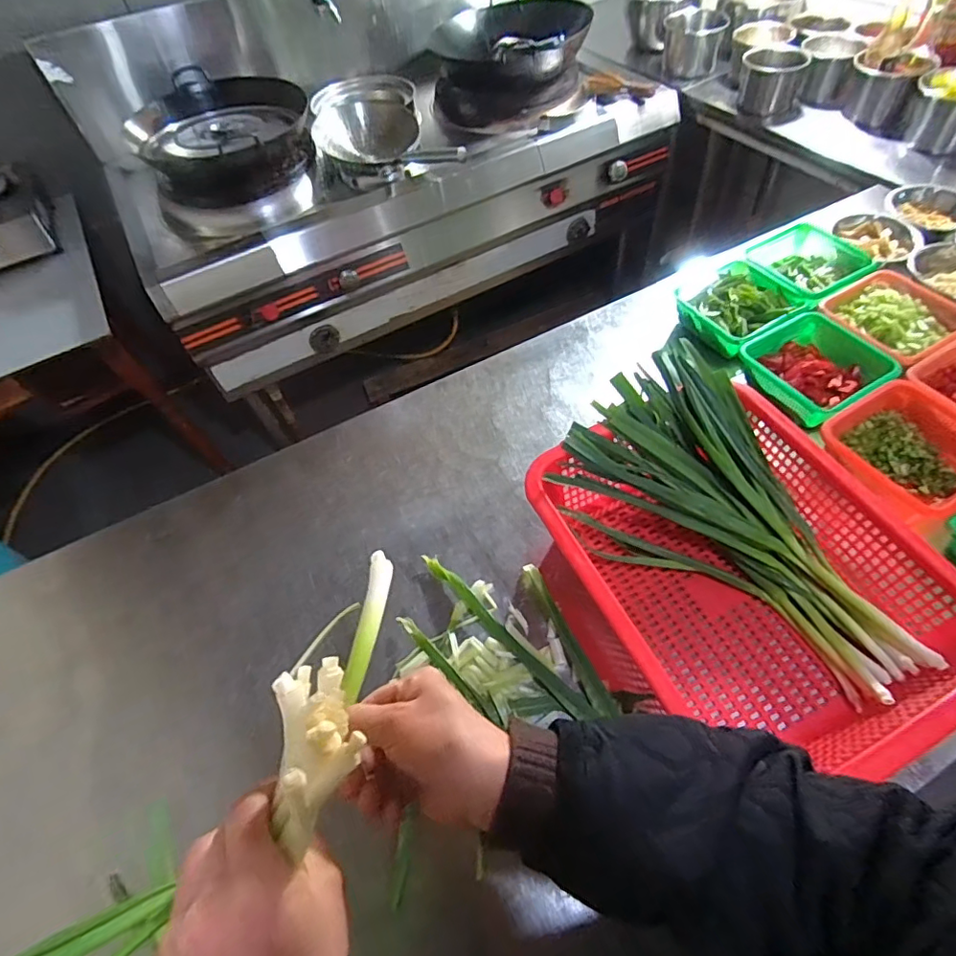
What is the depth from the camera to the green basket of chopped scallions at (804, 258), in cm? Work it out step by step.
Edges: (746, 253), (878, 266)
True size across the view ≈ 23.8 cm
Size in pixels = sqrt((878 - 746)^2 + (266 - 253)^2) = 133 px
Focal length ≈ 540 px
Distance from the camera = focal length * true size / size in pixels = 540 * 23.8 / 133 = 96.6 cm
